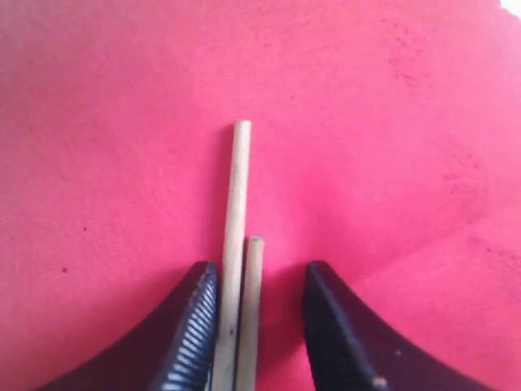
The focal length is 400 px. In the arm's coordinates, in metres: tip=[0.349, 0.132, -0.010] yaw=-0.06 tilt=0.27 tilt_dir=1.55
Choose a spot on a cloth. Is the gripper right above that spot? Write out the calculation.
Cloth: pixel (383, 103)
Where the gripper would land: (264, 292)
Offset right in the picture ≈ 0.034 m
Offset up in the picture ≈ 0.057 m
Picture right, in the arm's axes = (cos(yaw), sin(yaw)) = (cos(-0.06), sin(-0.06)) = (0.998, -0.060)
Picture up, in the arm's axes = (-sin(yaw), cos(yaw)) = (0.060, 0.998)
Move = offset right * picture right + offset up * picture up = 0.034 * (0.998, -0.060) + 0.057 * (0.060, 0.998) = (0.037, 0.055) m
New position = tip + move = (0.349, 0.132) + (0.037, 0.055) = (0.386, 0.187) m
Length of the move = sqrt(0.037^2 + 0.055^2) = 0.066 m
Lined up (within 0.02 m)? 0.066 >= 0.02, so no
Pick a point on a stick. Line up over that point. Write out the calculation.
Stick: pixel (223, 378)
Where the gripper would land: (264, 292)
Offset right in the picture ≈ -0.011 m
Offset up in the picture ≈ -0.019 m
Picture right, in the arm's axes = (cos(yaw), sin(yaw)) = (cos(-0.06), sin(-0.06)) = (0.998, -0.060)
Picture up, in the arm's axes = (-sin(yaw), cos(yaw)) = (0.060, 0.998)
Move = offset right * picture right + offset up * picture up = -0.011 * (0.998, -0.060) + (-0.019) * (0.060, 0.998) = (-0.012, -0.018) m
New position = tip + move = (0.349, 0.132) + (-0.012, -0.018) = (0.337, 0.114) m
Length of the move = sqrt((-0.012)^2 + (-0.018)^2) = 0.022 m
Already lined up (within 0.02 m)? 0.022 >= 0.02, so no
